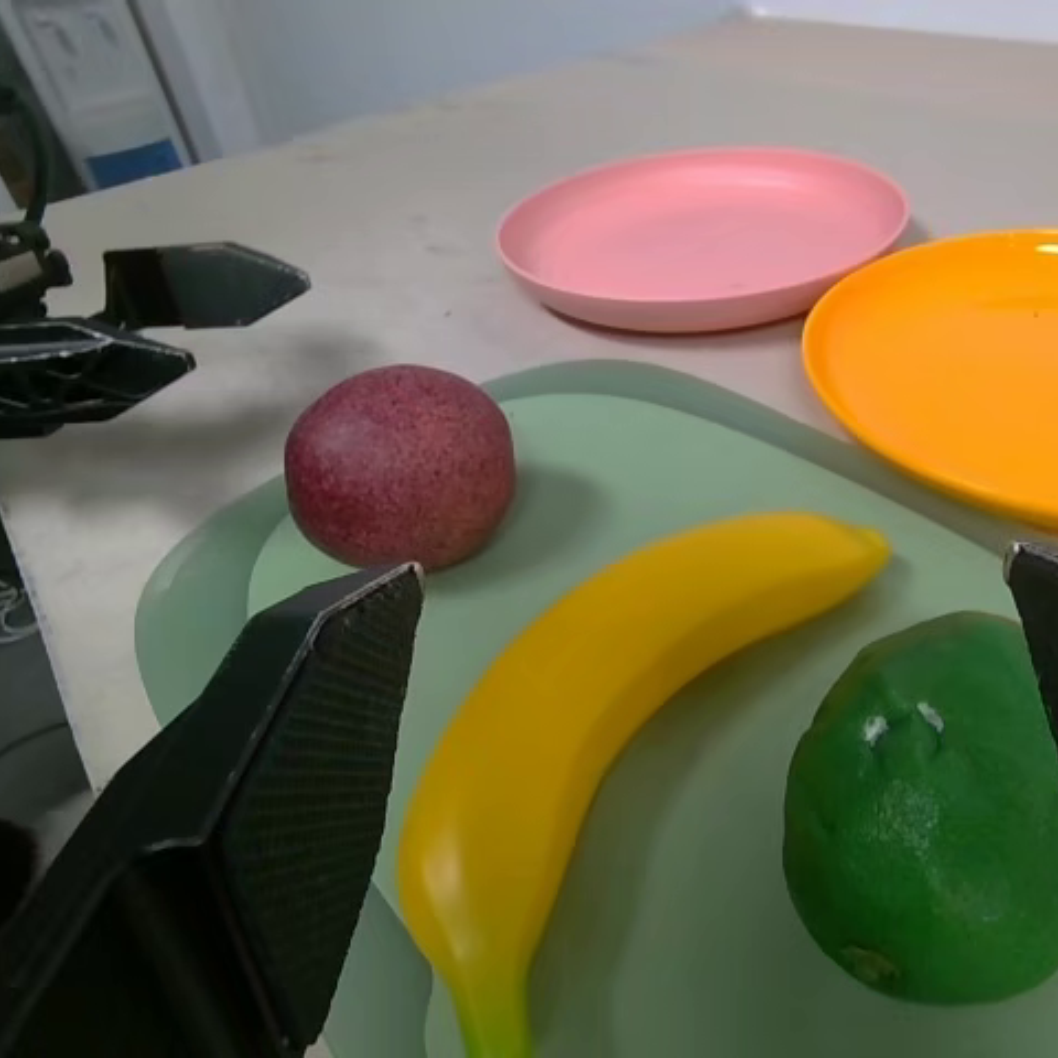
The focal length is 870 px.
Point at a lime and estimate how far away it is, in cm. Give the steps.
Pixel: (935, 812)
Edges: (867, 646), (985, 1002)
Span in the image = √((985 − 867)² + (1002 − 646)²) = 375 px
Real span ≈ 6.0 cm
Depth = focal length × real span / span in the image = 870 × 6.0 / 375 = 13.9 cm
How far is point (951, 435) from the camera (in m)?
0.281
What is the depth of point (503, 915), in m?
0.157
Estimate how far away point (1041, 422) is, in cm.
28.3
